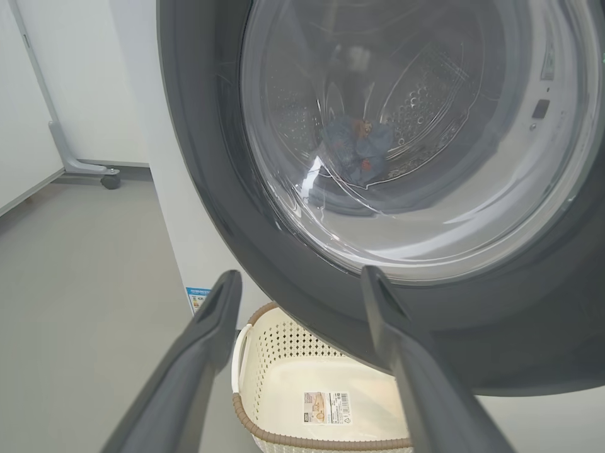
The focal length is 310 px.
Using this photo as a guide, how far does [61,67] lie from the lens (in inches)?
33.59

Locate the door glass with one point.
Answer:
[358,148]

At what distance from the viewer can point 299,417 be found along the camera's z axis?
0.463 meters

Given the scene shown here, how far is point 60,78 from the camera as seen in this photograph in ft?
2.856

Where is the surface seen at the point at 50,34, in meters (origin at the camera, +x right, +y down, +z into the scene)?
(-0.678, -0.522, 0.808)

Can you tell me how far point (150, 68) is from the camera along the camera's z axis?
33.8 cm

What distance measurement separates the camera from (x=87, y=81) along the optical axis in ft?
2.850

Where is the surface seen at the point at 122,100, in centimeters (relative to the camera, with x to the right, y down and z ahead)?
(-51.9, -36.6, 88.8)

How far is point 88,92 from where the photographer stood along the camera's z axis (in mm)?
885

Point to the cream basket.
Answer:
(283, 352)

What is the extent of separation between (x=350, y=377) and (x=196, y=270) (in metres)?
0.318

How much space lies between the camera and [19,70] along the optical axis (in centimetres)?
81.9

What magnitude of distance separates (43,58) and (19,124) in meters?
0.199

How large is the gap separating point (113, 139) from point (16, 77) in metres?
0.281

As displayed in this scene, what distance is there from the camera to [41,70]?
0.863m
